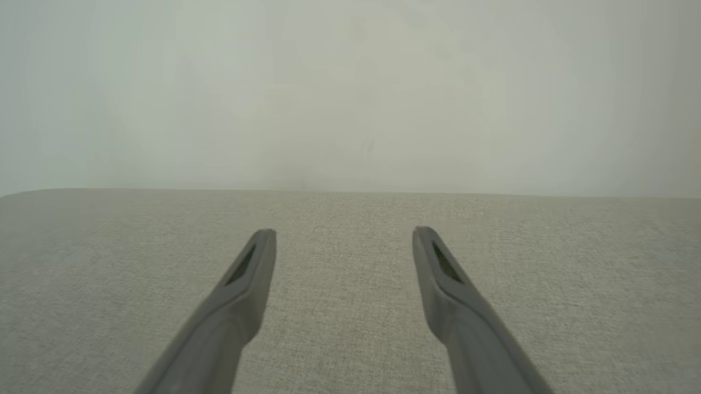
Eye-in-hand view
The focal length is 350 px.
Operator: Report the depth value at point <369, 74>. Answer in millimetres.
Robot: About 482 mm from the camera.
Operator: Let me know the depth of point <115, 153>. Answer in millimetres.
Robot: Somewhere near 634 mm.
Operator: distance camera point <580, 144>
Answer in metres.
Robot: It's about 0.454 m away.
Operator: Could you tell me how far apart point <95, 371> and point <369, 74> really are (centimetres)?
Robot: It's about 43.3 cm.
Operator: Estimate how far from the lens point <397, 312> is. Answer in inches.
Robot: The camera is 8.2 in from point <397, 312>.
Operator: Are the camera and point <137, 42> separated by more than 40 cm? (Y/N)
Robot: Y
